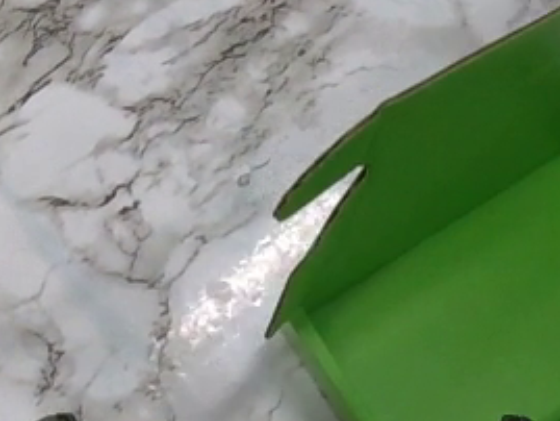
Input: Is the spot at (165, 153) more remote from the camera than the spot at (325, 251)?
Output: Yes
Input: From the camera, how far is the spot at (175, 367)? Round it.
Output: About 24 centimeters
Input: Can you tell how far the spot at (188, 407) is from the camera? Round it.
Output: About 24 centimeters
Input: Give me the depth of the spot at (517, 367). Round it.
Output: About 26 centimeters
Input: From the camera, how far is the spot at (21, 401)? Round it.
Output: About 23 centimeters
